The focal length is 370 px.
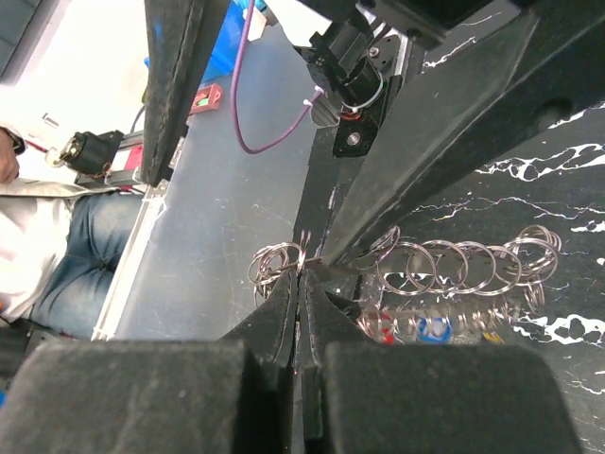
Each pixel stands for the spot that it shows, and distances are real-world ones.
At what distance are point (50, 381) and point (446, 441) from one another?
1.29 inches

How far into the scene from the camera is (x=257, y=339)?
0.265 feet

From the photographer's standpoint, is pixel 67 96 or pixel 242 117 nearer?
pixel 242 117

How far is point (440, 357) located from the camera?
0.033 meters

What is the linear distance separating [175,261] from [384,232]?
62.7 centimetres

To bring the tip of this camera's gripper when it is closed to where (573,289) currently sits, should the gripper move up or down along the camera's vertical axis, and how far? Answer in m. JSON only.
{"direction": "down", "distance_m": 0.032}

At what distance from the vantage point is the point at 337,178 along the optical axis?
522mm

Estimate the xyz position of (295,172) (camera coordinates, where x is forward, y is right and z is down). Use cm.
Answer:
(57.7, -1.2, -9.0)

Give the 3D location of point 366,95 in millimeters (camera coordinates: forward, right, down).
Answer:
(505, 87, -185)

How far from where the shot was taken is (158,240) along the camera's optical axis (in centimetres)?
74.7

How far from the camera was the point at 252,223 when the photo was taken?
23.36 inches

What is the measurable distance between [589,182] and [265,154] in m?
0.454

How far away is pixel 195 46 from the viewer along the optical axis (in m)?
0.086

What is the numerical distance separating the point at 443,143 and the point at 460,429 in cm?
7.8

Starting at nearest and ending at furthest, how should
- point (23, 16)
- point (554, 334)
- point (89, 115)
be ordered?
point (554, 334) < point (23, 16) < point (89, 115)

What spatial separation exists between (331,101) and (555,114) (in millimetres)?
479

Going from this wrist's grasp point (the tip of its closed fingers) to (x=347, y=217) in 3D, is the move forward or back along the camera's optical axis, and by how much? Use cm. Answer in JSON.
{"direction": "back", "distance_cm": 2.0}

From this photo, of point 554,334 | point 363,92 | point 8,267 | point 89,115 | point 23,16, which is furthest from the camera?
point 89,115

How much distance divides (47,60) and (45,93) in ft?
0.554

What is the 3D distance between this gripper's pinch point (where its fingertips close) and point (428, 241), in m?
0.290

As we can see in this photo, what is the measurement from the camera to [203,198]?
70.2cm

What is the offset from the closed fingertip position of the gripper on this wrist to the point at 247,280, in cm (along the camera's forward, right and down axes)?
(40.7, -8.2, 5.4)

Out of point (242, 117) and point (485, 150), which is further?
point (242, 117)

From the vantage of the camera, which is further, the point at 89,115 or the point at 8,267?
the point at 89,115

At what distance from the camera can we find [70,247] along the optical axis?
912mm

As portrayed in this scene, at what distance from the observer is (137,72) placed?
2257mm

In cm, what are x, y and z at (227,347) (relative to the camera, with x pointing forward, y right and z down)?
(3.4, -0.7, 1.1)
